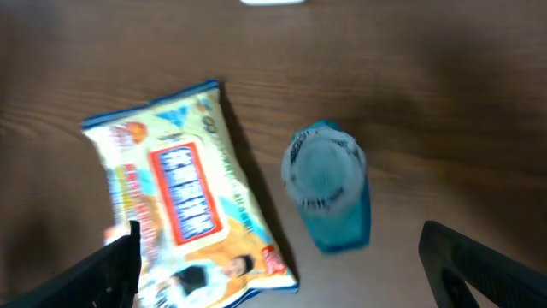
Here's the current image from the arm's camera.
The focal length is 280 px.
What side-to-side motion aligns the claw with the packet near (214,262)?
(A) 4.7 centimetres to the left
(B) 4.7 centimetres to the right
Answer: A
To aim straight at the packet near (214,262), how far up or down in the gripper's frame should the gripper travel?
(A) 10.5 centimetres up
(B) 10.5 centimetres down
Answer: B
